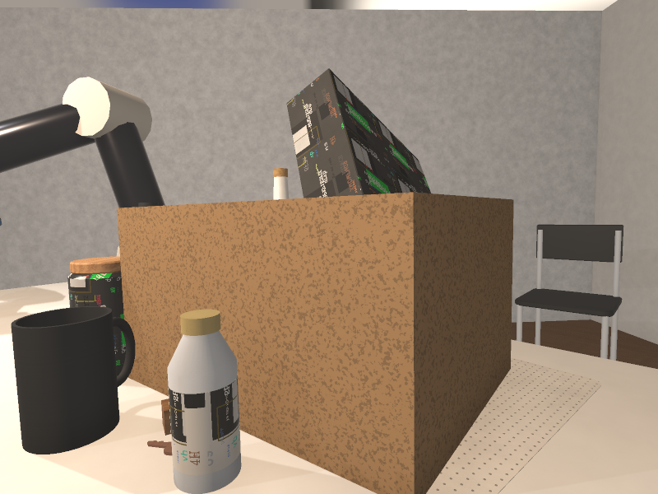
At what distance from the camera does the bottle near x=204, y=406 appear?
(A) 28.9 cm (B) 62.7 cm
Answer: A
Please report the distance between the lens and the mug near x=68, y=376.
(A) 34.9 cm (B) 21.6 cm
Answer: A
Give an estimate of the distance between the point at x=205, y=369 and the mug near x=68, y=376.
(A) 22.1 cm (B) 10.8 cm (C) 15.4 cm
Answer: C
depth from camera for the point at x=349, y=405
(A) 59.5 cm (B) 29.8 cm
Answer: B
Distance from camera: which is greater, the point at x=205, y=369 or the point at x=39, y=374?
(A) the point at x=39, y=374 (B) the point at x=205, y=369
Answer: A
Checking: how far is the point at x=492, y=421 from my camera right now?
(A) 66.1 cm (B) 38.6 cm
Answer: B
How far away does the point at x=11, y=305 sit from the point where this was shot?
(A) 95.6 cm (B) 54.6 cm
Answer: A
